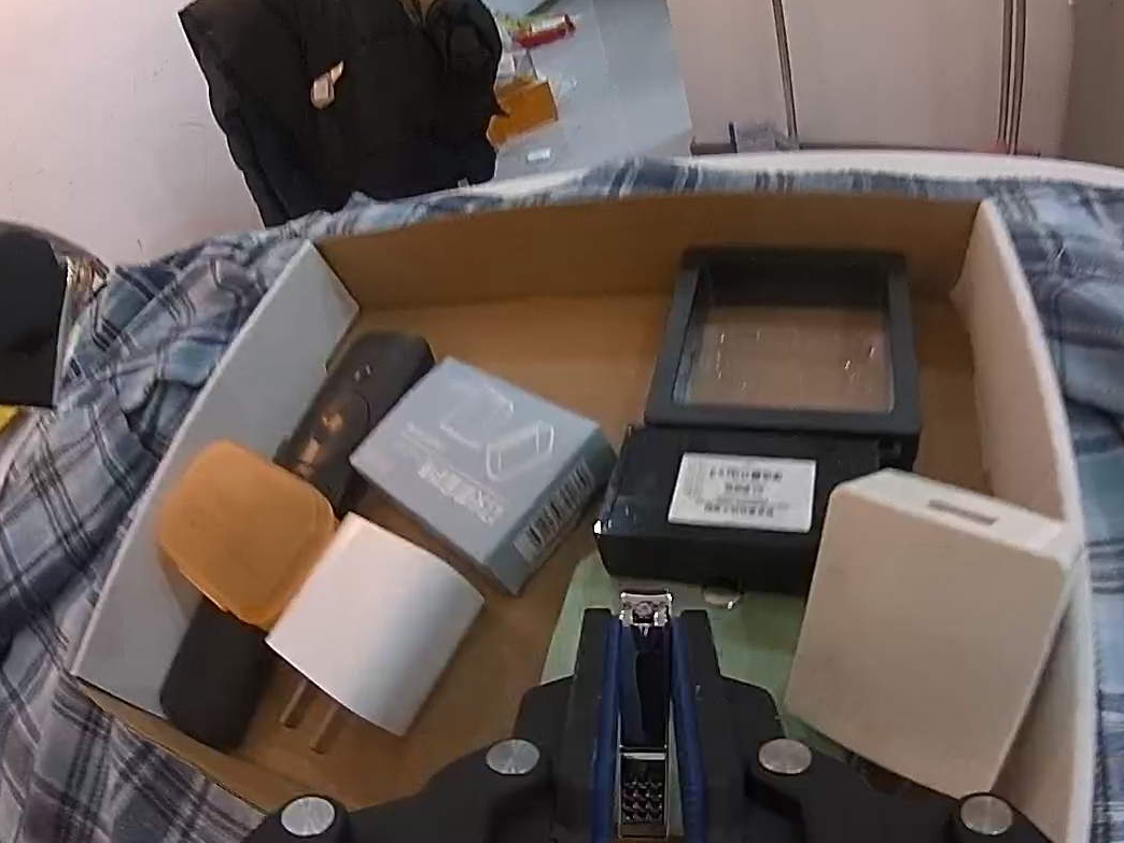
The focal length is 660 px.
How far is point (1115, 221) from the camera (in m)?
0.191
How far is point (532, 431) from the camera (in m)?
0.173
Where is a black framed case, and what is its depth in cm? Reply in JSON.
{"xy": [787, 341], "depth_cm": 17.8}
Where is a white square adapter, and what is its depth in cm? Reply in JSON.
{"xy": [926, 633], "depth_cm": 10.1}
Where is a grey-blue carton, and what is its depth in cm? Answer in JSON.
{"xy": [485, 466], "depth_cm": 17.0}
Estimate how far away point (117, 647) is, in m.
0.148
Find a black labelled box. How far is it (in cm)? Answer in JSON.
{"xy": [721, 510], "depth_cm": 14.4}
